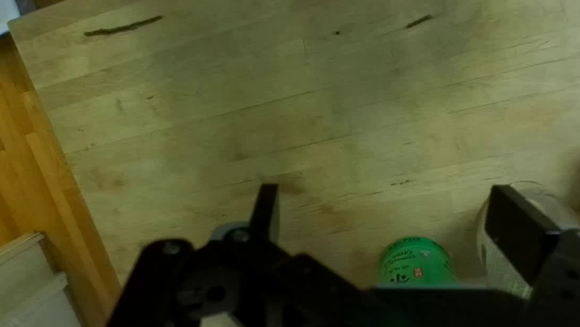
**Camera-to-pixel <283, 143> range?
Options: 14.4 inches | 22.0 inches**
14.4 inches

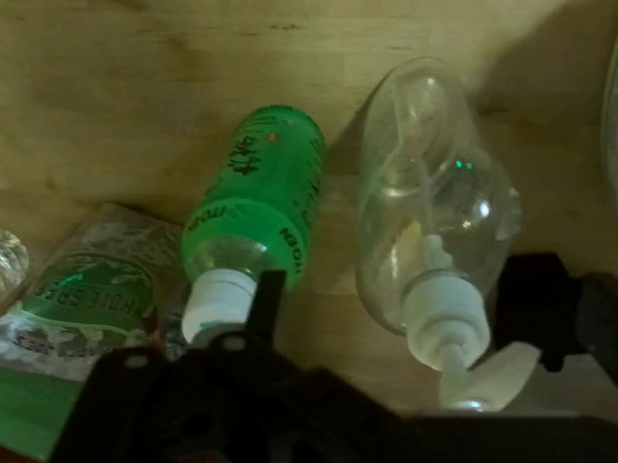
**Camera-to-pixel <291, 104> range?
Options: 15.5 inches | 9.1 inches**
15.5 inches

